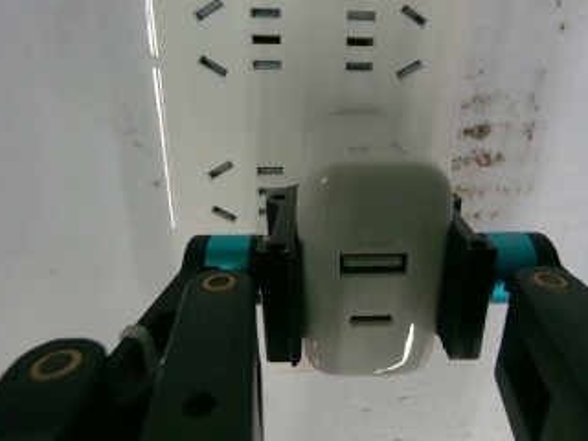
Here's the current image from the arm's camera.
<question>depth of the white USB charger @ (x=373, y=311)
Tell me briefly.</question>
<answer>3.5 inches.</answer>
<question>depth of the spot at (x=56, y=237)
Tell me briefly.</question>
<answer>6.0 inches.</answer>
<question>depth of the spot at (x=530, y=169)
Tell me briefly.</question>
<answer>5.9 inches.</answer>
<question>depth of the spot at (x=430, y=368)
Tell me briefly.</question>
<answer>7.3 inches.</answer>
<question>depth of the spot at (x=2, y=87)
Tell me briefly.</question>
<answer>5.2 inches.</answer>
